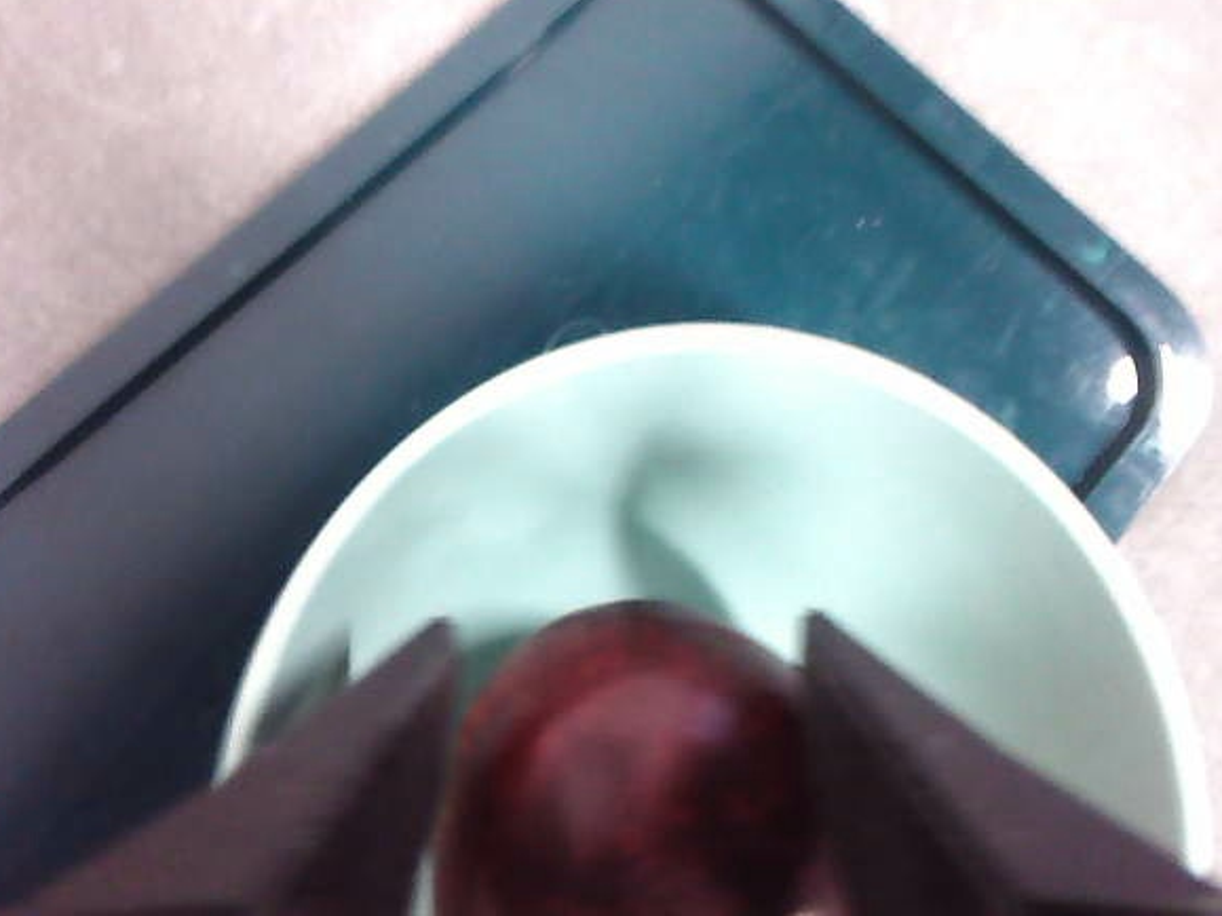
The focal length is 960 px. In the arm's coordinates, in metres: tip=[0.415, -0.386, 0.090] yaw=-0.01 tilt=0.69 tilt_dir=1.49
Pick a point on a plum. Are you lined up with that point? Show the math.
Plum: at (636, 769)
Spot straight below the gripper: (637, 641)
Offset right in the picture ≈ -0.002 m
Offset up in the picture ≈ -0.015 m
Picture right, in the arm's axes = (cos(yaw), sin(yaw)) = (cos(-0.01), sin(-0.01)) = (1.000, -0.010)
Picture up, in the arm's axes = (-sin(yaw), cos(yaw)) = (0.010, 1.000)
Move = offset right × picture right + offset up × picture up = -0.002 × (1.000, -0.010) + (-0.015) × (0.010, 1.000) = (-0.002, -0.015) m
Target = tip + move = (0.415, -0.386) + (-0.002, -0.015) = (0.413, -0.401) m
Length of the move = √((-0.002)² + (-0.015)²) = 0.015 m
Lined up (within 0.02 m)? 0.015 < 0.02, so yes
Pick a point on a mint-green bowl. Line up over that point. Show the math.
Mint-green bowl: at (889, 497)
Spot straight below the gripper: (637, 641)
Offset right in the picture ≈ 0.038 m
Offset up in the picture ≈ 0.022 m
Picture right, in the arm's axes = (cos(yaw), sin(yaw)) = (cos(-0.01), sin(-0.01)) = (1.000, -0.010)
Picture up, in the arm's axes = (-sin(yaw), cos(yaw)) = (0.010, 1.000)
Move = offset right × picture right + offset up × picture up = 0.038 × (1.000, -0.010) + 0.022 × (0.010, 1.000) = (0.038, 0.022) m
Target = tip + move = (0.415, -0.386) + (0.038, 0.022) = (0.453, -0.364) m
Length of the move = √(0.038² + 0.022²) = 0.044 m
Lined up to begin with (within 0.02 m)? 0.044 ≥ 0.02, so no
